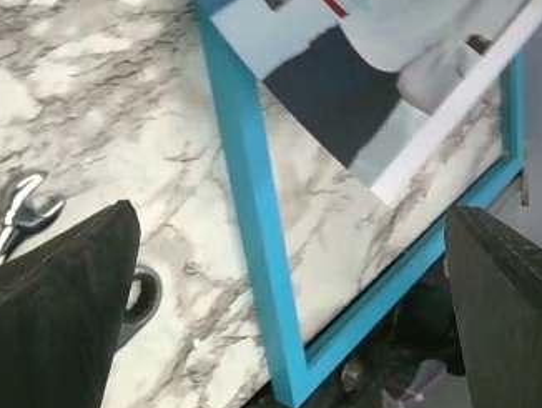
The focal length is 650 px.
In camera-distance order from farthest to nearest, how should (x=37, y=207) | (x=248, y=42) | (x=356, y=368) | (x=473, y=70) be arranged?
(x=356, y=368) → (x=473, y=70) → (x=248, y=42) → (x=37, y=207)

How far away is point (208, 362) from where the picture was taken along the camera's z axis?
1.441 feet

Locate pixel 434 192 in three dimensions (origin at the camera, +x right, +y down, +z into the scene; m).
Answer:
(0.163, -0.012, 0.638)

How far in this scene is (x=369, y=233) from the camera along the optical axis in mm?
559

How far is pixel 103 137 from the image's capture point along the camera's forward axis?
0.342m

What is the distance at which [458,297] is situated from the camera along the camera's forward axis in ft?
0.459

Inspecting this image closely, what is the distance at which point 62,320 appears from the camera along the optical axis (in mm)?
110

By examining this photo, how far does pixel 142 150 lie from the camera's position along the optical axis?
0.362m

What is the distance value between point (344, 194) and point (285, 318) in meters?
0.116

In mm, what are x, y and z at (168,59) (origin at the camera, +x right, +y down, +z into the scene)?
(-56, -80, 361)

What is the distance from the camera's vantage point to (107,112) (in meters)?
0.340

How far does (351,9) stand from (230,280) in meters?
0.191

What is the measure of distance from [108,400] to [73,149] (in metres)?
0.146

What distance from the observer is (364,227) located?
552 millimetres

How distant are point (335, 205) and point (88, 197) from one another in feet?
0.724

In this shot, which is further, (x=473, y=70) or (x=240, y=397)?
(x=240, y=397)

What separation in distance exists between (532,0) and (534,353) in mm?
355

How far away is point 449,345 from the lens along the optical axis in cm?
55.9

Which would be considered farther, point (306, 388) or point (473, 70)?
point (306, 388)

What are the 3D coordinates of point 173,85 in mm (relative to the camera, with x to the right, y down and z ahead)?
(-54, -67, 368)

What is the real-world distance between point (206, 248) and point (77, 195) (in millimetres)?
102

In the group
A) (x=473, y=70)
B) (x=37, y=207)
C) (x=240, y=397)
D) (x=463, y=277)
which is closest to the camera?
(x=463, y=277)

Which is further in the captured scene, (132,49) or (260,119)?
(260,119)
